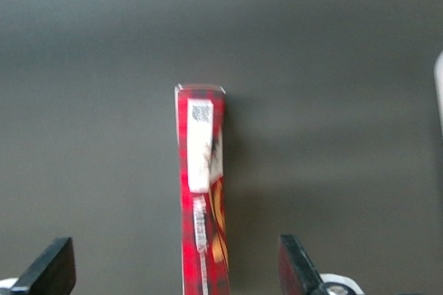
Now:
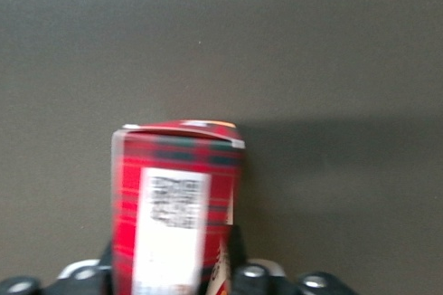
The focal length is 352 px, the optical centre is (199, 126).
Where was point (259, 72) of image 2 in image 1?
[229, 63]
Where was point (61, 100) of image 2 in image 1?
[122, 86]
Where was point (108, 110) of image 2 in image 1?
[148, 89]
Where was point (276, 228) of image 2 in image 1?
[243, 147]
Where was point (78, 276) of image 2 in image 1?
on the gripper
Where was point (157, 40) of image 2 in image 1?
[173, 49]
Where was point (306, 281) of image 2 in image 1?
on the gripper
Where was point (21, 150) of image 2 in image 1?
[101, 115]
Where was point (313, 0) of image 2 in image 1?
[255, 23]
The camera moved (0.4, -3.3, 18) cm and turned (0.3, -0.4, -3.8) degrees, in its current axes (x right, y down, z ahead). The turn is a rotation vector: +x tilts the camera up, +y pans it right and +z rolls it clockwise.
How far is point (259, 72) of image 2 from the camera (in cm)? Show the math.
Match in image 1: (229, 63)
Lens distortion: small
With the camera's turn undone = (229, 63) rotated by (-0.3, 0.4, 3.8) degrees = (235, 67)
Parallax in x = 235 - 259 = -24 px
Pixels from centre = 235 - 199 = 36 px
Depth = (focal length × move right - pixels from centre × move ahead) / parallax = (352 × 0.4 - 36 × 18) / (-24) = (140.8 - 648) / (-24) = -507.2 / (-24) = 21.1 cm
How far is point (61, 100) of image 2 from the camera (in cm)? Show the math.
Match in image 1: (122, 86)
Lens distortion: small
With the camera's turn undone = (122, 86) rotated by (-0.3, 0.4, 3.8) degrees = (127, 83)
Parallax in x = 127 - 61 = 66 px
Pixels from centre = 127 - 199 = -72 px
Depth = (focal length × move right - pixels from centre × move ahead) / parallax = (352 × 0.4 - (-72) × 18) / 66 = (140.8 - (-1296)) / 66 = 1436.8 / 66 = 21.8 cm
